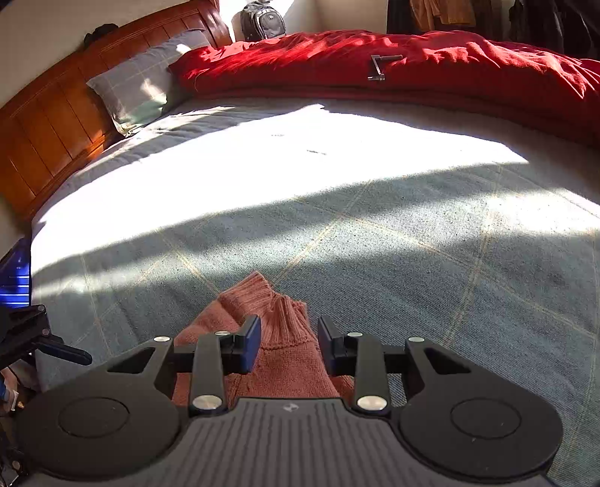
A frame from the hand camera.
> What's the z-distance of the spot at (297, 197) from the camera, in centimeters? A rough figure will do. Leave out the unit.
35
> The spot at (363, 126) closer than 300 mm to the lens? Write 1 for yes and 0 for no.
0
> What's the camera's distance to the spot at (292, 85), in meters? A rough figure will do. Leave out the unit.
0.67
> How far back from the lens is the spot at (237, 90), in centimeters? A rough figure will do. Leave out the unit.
82
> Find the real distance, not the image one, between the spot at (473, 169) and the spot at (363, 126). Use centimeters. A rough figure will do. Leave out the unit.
22
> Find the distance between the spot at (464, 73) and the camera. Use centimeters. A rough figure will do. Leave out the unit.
37
